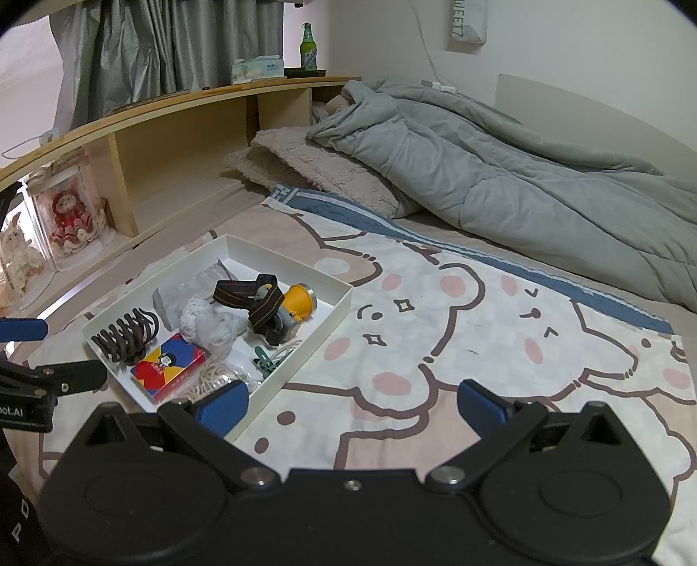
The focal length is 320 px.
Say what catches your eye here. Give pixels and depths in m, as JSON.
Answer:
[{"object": "headlamp", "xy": [283, 311], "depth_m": 0.418}, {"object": "white tray", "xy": [336, 311], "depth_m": 0.452}, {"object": "green clip", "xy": [266, 359], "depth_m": 0.388}, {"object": "card box", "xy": [168, 366], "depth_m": 0.355}]

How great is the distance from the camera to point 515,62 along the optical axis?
2.683 ft

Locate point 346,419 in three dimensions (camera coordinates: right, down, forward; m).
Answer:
(-0.009, 0.130, 0.349)

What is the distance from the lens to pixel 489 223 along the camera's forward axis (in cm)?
67.5

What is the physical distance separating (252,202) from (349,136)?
30.5cm

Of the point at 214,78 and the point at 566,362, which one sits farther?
the point at 214,78

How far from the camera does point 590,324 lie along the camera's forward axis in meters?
0.453

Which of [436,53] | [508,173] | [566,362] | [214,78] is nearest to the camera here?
[566,362]

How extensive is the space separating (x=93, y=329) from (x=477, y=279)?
24.34 inches

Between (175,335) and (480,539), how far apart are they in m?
0.444

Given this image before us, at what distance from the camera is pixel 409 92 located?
83.2 cm

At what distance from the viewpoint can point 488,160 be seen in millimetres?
736

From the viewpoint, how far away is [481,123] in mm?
806

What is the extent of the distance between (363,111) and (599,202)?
2.002 feet

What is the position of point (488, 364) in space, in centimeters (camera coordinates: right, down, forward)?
(18.3, 8.3, 41.5)

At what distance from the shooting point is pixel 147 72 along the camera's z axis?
0.645 metres

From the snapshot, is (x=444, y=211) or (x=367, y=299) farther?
(x=444, y=211)

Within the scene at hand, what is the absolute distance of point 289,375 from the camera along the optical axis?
388 mm
